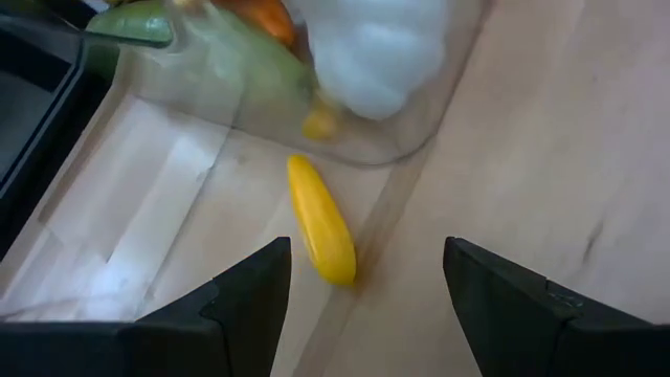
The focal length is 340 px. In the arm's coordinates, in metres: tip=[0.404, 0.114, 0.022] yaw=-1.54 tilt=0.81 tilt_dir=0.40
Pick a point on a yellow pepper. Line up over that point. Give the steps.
Yellow pepper: at (327, 236)
Spot straight below the gripper: (390, 266)
Gap right in the image ~ -0.023 m
Gap up in the image ~ 0.012 m
Image right, in the arm's axes = (cos(yaw), sin(yaw)) = (cos(-1.54), sin(-1.54)) = (0.031, -1.000)
Image up, in the arm's axes = (-sin(yaw), cos(yaw)) = (1.000, 0.031)
Move = gap right * image right + gap up * image up = -0.023 * (0.031, -1.000) + 0.012 * (1.000, 0.031) = (0.011, 0.023) m
Goal = tip + move = (0.404, 0.114) + (0.011, 0.023) = (0.415, 0.137) m
Length of the move = sqrt(0.011**2 + 0.023**2) = 0.025 m
Lined up to begin with (within 0.02 m)? 0.025 >= 0.02, so no
